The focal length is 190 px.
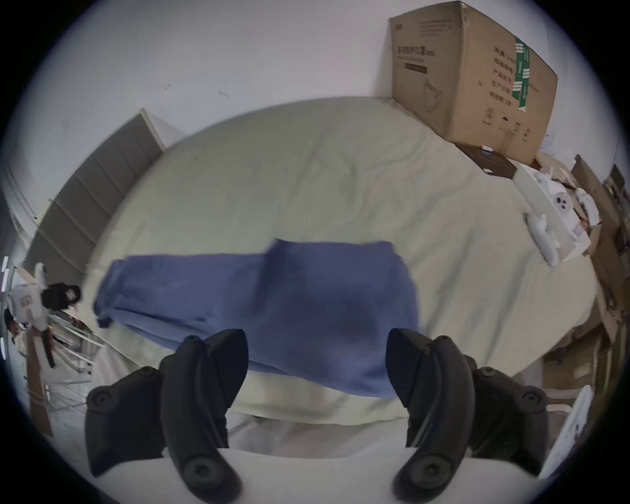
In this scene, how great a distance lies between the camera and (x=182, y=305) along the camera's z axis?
237 mm

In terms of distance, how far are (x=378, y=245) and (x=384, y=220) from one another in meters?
0.052

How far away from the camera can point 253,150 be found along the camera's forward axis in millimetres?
478

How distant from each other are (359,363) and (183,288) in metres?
0.281

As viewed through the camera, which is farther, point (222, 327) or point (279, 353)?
point (222, 327)

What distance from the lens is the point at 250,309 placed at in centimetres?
22.1

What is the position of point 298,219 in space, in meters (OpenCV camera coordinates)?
(-0.027, -0.053, 0.300)

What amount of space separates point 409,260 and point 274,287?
7.25 inches

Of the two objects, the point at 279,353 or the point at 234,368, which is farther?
the point at 279,353

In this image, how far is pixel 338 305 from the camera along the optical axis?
0.207 m

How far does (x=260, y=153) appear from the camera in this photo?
0.458 m

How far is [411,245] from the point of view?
9.72 inches

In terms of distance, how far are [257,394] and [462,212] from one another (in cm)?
42.4

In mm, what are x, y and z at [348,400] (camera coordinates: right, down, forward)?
(37, 160, 158)

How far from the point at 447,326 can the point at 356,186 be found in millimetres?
271

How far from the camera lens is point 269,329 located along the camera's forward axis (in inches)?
7.87

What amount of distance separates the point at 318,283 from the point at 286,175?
261 millimetres

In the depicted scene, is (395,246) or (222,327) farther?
(395,246)

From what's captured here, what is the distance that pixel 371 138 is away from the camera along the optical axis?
429 mm

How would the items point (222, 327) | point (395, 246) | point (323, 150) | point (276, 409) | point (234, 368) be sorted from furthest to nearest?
point (323, 150), point (395, 246), point (222, 327), point (276, 409), point (234, 368)

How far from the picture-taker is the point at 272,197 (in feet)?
1.120

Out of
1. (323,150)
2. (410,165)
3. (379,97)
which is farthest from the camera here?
(379,97)

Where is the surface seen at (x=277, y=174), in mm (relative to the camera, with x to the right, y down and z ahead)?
(-82, -170, 382)
